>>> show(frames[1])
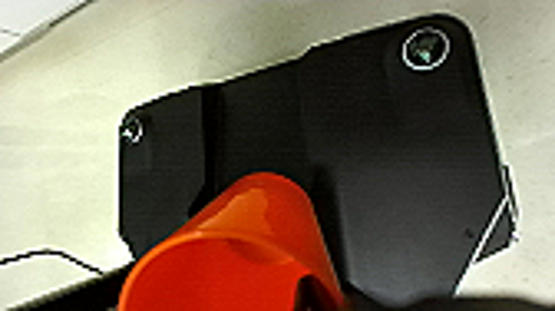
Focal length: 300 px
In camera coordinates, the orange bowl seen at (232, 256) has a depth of 16.1 cm.
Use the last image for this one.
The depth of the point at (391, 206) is 38.2 cm.
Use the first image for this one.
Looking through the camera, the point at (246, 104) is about 55.5 cm away.
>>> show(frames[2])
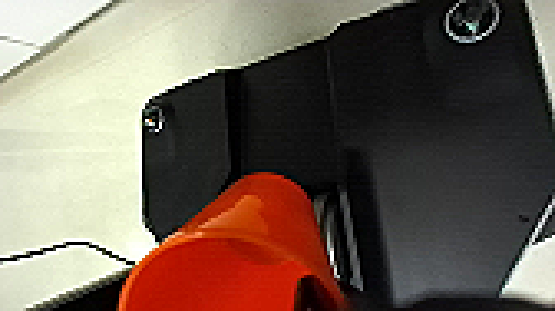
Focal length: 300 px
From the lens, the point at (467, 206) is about 34.4 cm away.
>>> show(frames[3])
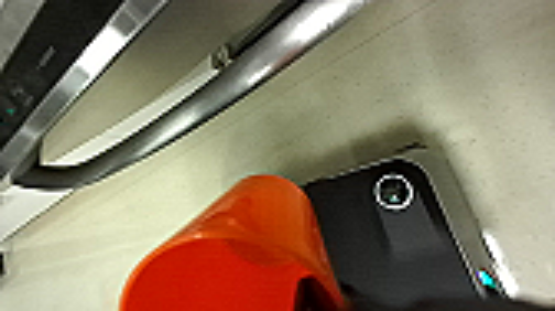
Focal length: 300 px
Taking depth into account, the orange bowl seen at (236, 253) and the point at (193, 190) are 96.1 cm apart.
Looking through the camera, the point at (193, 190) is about 109.2 cm away.
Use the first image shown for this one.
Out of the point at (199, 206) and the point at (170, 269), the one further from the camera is the point at (199, 206).
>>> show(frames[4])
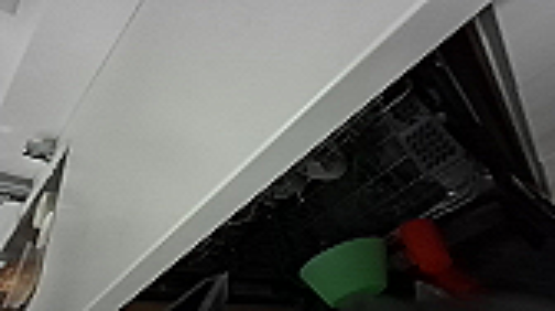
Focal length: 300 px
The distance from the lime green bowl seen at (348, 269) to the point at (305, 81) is 49.6 cm.
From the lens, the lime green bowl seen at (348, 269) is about 59.5 cm away.
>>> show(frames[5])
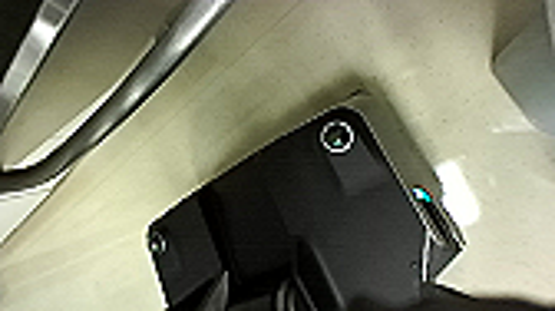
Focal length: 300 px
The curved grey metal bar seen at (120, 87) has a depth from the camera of 25.8 cm.
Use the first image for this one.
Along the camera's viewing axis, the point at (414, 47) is 37.7 cm out.
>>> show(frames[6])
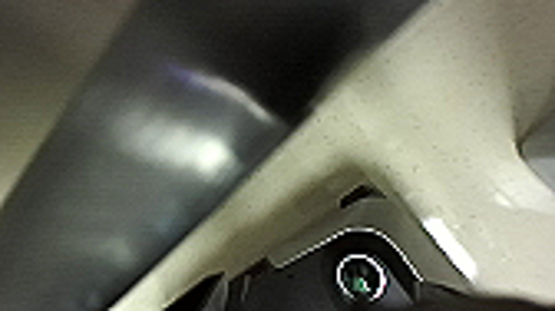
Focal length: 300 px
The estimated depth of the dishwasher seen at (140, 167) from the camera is 16.3 cm.
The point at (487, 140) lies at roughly 54.6 cm from the camera.
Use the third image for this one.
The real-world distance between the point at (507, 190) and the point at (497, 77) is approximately 23.9 cm.
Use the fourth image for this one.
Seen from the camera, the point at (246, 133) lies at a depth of 23.4 cm.
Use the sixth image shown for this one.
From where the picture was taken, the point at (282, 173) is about 69.4 cm away.
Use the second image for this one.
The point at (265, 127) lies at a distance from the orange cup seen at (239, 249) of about 36.8 cm.
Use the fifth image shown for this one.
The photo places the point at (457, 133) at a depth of 67.4 cm.
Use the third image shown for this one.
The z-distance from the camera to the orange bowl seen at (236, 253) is 17.6 cm.
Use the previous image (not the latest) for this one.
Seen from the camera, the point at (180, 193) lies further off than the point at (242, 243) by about 41.8 cm.
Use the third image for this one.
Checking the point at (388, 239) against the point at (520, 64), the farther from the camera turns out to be the point at (520, 64).
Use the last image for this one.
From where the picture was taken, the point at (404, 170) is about 59.9 cm away.
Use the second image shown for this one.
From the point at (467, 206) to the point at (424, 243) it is 6.4 cm.
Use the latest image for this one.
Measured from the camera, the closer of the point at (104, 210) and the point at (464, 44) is the point at (104, 210).
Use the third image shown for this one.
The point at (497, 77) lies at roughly 63.6 cm from the camera.
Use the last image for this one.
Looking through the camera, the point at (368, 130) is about 62.6 cm away.
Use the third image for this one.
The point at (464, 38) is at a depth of 67.0 cm.
